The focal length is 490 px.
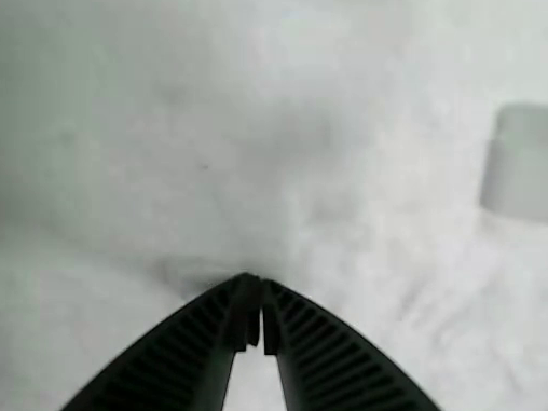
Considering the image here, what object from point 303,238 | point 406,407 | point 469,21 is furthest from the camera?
point 303,238

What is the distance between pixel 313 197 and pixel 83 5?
88 millimetres

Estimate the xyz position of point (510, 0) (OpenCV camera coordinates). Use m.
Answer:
(0.064, -0.055, 0.133)

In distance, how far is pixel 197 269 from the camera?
0.175 m

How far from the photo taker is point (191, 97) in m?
0.148

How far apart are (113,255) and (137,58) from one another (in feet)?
0.226

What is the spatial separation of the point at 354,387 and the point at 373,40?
95mm

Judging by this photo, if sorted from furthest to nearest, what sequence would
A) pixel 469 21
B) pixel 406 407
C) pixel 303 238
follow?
pixel 303 238, pixel 469 21, pixel 406 407

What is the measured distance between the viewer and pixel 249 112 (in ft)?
0.491

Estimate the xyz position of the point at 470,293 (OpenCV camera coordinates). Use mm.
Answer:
(71, 32, 175)

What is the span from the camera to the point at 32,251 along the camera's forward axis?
6.81 inches

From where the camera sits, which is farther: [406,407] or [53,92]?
[53,92]

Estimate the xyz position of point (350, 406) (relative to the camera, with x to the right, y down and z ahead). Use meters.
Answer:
(0.014, 0.036, 0.086)

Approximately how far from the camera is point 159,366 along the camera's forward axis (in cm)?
9.7

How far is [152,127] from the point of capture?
0.501 feet

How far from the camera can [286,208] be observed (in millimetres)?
163

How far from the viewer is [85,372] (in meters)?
0.195

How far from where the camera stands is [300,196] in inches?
6.33

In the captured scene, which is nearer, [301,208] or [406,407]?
[406,407]

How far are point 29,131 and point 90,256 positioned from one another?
0.046 m

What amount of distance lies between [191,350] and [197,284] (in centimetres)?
7.4

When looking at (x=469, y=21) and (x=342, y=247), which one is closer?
(x=469, y=21)

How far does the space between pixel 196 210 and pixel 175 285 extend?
0.032m
